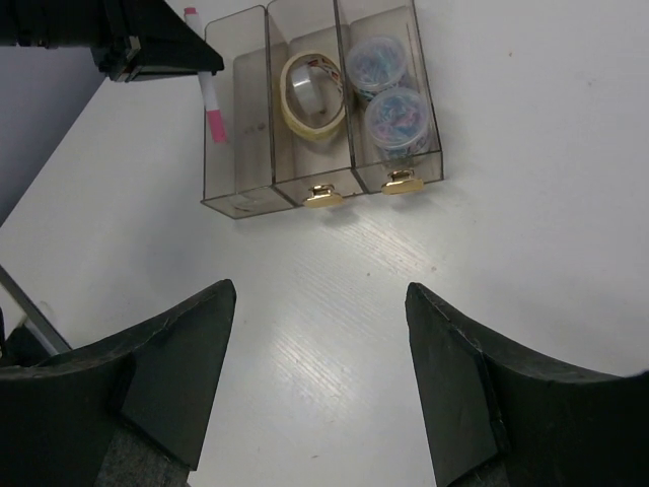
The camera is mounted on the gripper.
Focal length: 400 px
- the surface at (262, 244) depth value: 43.8 centimeters.
- estimated 3D distance, the surface at (533, 134) to the surface at (262, 244): 29.6 centimeters.
- the surface at (81, 226) z distance from camera: 52.6 centimeters.
- distance camera to the surface at (407, 169): 36.2 centimeters.
- depth to the surface at (232, 385): 40.9 centimeters.
- d_depth(the surface at (533, 134), the surface at (467, 340)): 29.0 centimeters.
- the surface at (575, 182) distance from lens: 35.8 centimeters.
